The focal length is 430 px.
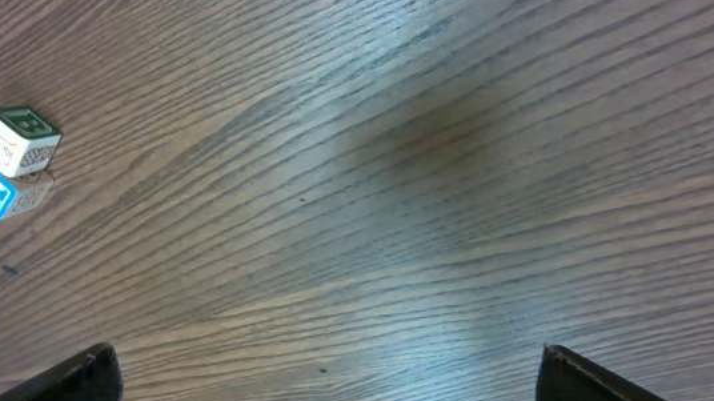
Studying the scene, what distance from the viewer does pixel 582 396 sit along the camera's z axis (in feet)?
0.265

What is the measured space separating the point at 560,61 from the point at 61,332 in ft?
1.253

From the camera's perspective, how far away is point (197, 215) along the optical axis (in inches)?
10.68

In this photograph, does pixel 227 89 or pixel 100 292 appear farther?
pixel 100 292

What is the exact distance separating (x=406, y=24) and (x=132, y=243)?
0.222 m

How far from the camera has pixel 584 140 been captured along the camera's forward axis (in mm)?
231

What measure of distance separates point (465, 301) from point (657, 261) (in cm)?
10.3

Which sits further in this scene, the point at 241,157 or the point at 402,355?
the point at 402,355

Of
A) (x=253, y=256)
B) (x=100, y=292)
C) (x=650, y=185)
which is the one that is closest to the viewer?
(x=650, y=185)

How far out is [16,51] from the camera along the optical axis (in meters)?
0.255

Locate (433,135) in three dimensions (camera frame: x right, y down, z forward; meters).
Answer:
(0.041, -0.035, 0.239)

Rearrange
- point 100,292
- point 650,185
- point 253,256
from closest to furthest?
point 650,185, point 253,256, point 100,292

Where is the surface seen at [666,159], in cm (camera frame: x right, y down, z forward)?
(15.6, -2.1, 22.8)

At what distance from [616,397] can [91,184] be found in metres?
0.301

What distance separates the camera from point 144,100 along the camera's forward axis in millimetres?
253

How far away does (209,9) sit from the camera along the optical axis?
0.767 ft

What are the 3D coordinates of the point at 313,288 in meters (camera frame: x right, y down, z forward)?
(-0.028, 0.057, 0.276)

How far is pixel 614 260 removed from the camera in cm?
24.6

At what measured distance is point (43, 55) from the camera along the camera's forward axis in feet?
0.830

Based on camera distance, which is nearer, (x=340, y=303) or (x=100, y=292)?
(x=340, y=303)

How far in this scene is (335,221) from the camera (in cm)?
26.1

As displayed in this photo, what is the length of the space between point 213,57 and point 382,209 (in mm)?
130

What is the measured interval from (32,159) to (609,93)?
0.329m
